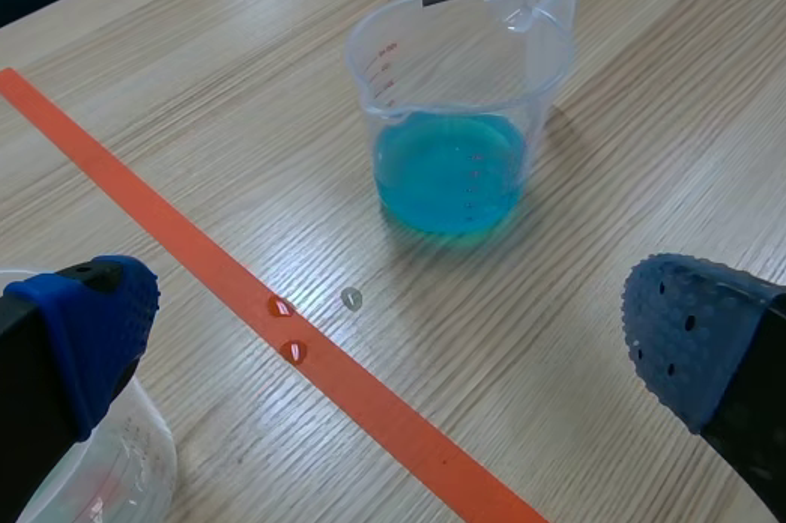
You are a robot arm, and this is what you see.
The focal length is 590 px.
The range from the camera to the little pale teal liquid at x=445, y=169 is 25.3 cm.
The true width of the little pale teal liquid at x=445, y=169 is 6.6 cm.
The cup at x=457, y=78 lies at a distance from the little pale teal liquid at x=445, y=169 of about 8.0 cm.
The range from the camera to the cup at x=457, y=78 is 30.9 cm.
